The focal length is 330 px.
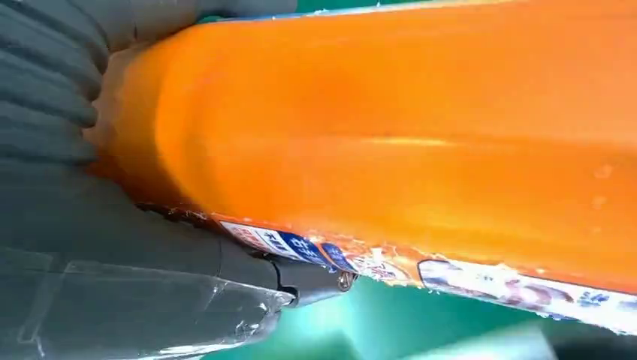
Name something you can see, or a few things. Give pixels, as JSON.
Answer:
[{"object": "grey palm", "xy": [90, 247]}]

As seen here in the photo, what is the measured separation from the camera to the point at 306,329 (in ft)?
1.450

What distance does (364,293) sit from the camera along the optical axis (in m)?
0.404

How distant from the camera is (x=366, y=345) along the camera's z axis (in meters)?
0.502
